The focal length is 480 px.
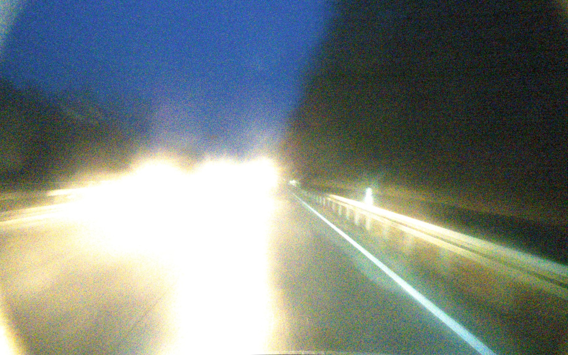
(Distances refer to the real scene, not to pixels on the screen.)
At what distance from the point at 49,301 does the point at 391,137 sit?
24012 mm

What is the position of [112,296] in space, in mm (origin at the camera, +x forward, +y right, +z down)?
(6161, -2277, 1499)

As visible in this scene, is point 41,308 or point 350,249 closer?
point 41,308

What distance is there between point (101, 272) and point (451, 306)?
5163 mm

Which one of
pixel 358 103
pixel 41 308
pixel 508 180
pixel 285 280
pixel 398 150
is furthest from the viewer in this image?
pixel 358 103

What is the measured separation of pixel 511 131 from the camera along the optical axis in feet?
44.3

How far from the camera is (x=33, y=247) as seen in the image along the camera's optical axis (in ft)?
33.3

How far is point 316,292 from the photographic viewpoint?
636 centimetres

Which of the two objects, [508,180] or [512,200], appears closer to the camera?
[512,200]

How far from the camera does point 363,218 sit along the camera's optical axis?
16.8 meters

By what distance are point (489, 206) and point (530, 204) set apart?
4.16 ft

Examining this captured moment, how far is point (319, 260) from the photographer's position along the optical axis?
884 centimetres

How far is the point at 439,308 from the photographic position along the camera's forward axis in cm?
581

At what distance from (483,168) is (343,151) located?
1391 inches

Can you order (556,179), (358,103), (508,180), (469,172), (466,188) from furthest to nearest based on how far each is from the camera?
(358,103)
(469,172)
(466,188)
(508,180)
(556,179)

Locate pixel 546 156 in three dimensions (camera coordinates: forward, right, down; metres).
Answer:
(10.34, 5.58, -0.37)

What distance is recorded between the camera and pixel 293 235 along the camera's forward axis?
12.4m

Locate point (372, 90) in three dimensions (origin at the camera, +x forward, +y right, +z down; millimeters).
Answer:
(26619, 4696, -4464)

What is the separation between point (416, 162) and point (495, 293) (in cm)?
1542

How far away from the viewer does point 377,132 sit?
3373 centimetres

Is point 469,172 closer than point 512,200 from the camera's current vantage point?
No

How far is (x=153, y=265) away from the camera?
8155 mm

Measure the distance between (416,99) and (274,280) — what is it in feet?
65.5
